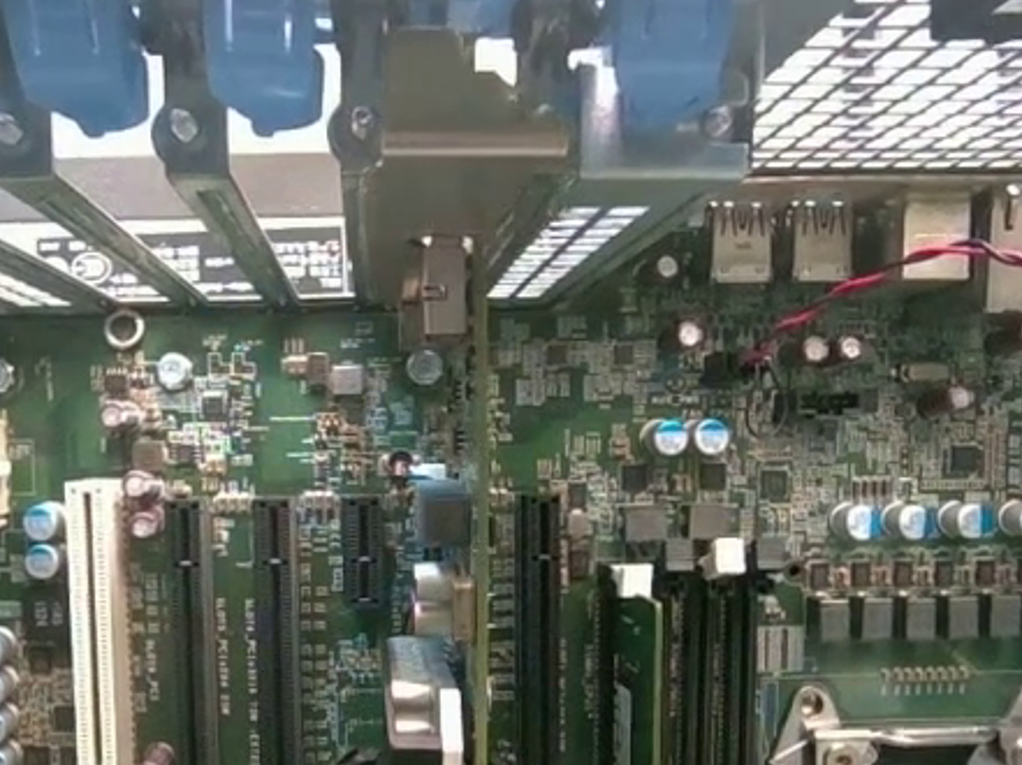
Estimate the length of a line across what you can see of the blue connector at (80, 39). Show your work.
Real span: about 1.3 cm
Opposite edges: (11, 54), (136, 27)
Span in pixels = sqrt((136 - 11)^2 + (54 - 27)^2) = 128 px
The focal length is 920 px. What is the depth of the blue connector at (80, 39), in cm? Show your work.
Depth = focal length * real span / span in pixels = 920 * 1.3 / 128 = 9.3 cm
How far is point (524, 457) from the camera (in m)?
0.22
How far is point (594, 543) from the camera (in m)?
0.22
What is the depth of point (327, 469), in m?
0.22
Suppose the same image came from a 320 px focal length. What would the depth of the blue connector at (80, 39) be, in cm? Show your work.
Depth = focal length * real span / span in pixels = 320 * 1.3 / 128 = 3.2 cm
